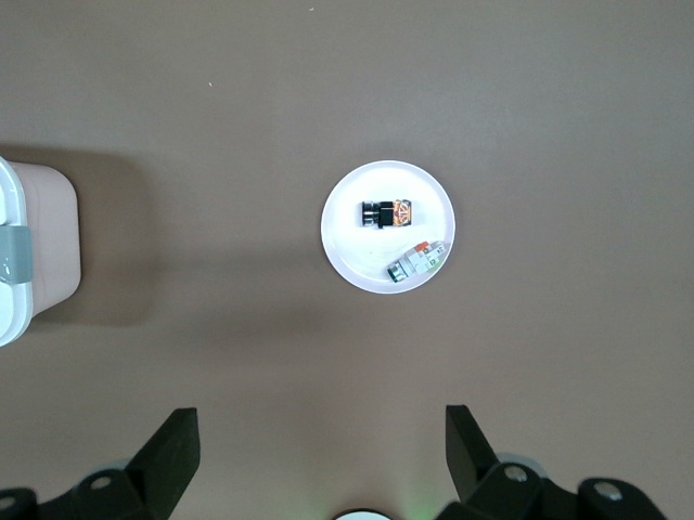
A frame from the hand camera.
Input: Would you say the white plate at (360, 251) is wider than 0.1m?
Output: yes
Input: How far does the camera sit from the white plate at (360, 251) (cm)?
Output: 60.1
